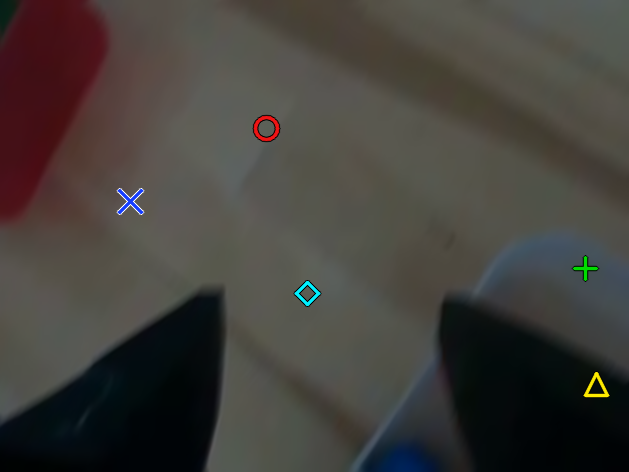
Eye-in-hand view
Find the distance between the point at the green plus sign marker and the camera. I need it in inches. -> 9.1
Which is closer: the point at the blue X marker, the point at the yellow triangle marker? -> point at the yellow triangle marker
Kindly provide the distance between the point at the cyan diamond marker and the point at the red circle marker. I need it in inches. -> 2.8
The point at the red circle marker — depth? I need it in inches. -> 10.1
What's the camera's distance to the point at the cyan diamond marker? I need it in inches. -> 9.9
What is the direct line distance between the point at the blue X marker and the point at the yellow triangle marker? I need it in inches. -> 9.0
